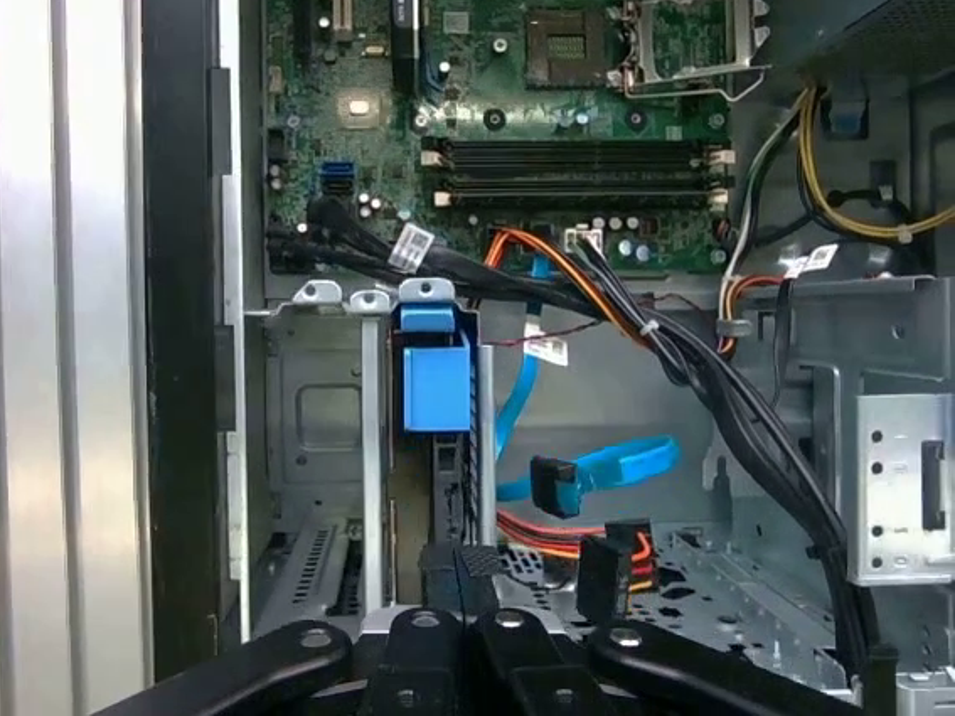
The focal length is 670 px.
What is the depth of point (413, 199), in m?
0.349
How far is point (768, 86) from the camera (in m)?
0.341
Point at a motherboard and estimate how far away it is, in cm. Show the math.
Pixel: (470, 80)
Edges: (267, 88), (725, 91)
Size in the image = sqrt((725 - 267)^2 + (91 - 88)^2) = 458 px
Physical size: about 23.2 cm
Depth = focal length * physical size / size in the image = 670 * 23.2 / 458 = 33.9 cm
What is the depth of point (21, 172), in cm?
36.4
